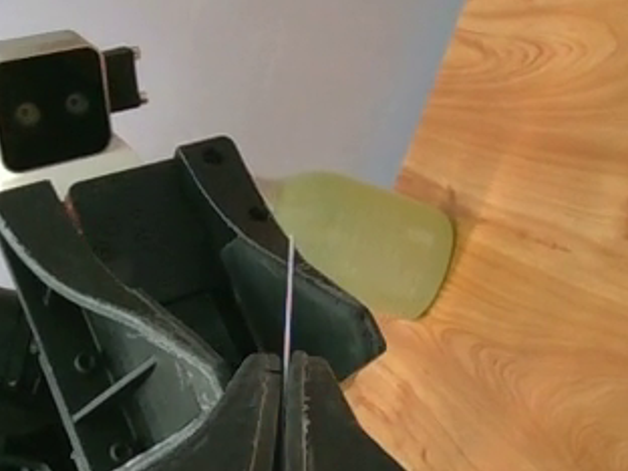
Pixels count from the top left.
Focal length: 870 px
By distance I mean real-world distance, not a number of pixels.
Give me the direct distance from the spot at pixel 254,284 to the spot at pixel 45,23. approx. 52.8 centimetres
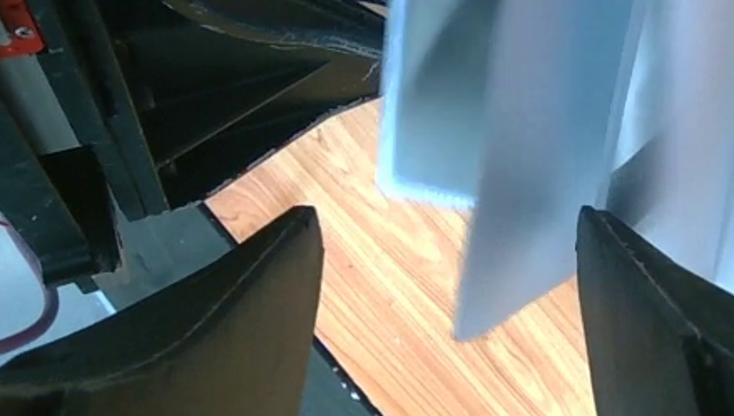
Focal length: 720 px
Give me the direct distance from the spot at pixel 703,96 to the spot at pixel 550,395. approx. 12.4 centimetres
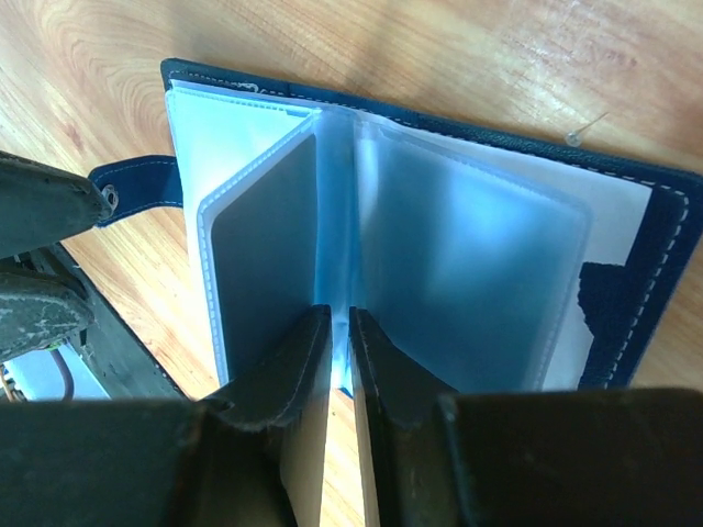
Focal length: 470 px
Give me the direct distance from the spot at pixel 268,315 to the spot at pixel 624,201. approx. 7.7 centimetres
